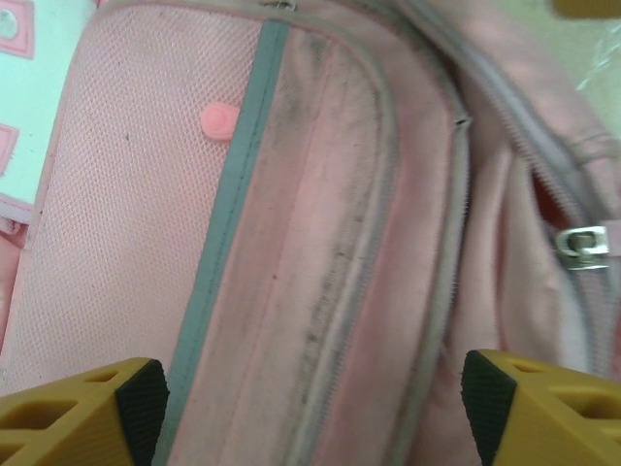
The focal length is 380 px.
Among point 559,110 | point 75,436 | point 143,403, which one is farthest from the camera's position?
point 559,110

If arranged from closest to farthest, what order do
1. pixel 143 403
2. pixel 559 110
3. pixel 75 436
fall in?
1. pixel 75 436
2. pixel 143 403
3. pixel 559 110

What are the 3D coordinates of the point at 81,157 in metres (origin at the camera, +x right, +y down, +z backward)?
(-0.089, -0.029, -0.148)

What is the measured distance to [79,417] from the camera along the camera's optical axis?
0.064 m

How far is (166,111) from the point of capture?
0.141m

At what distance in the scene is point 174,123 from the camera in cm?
14.1

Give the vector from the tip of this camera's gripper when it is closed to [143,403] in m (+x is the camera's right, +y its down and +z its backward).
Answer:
(-0.038, 0.003, 0.010)

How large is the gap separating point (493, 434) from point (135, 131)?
147 millimetres

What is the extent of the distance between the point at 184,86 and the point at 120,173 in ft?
0.135

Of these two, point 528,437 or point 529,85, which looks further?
point 529,85

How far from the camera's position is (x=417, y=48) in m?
0.128

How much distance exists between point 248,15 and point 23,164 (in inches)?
4.63

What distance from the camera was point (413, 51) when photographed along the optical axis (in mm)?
128

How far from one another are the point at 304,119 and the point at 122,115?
0.072m

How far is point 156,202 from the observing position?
143 mm

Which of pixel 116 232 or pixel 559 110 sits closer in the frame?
pixel 559 110

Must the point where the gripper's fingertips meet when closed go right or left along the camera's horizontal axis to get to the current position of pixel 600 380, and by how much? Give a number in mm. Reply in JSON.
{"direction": "right", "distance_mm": 54}

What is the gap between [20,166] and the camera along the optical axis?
0.540 ft

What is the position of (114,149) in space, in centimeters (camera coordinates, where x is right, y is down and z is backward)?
(-7.4, -3.2, -14.5)

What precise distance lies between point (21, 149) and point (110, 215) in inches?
2.34

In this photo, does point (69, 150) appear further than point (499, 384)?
Yes

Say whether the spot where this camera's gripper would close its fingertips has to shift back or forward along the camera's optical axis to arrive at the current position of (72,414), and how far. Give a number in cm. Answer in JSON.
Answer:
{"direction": "back", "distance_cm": 2.8}

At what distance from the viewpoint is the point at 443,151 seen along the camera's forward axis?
0.121 m

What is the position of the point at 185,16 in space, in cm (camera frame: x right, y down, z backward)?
(-4.4, -7.9, -13.8)

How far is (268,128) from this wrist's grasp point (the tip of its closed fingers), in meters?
0.081

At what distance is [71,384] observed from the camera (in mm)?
76

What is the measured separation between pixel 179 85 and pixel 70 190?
0.061 meters
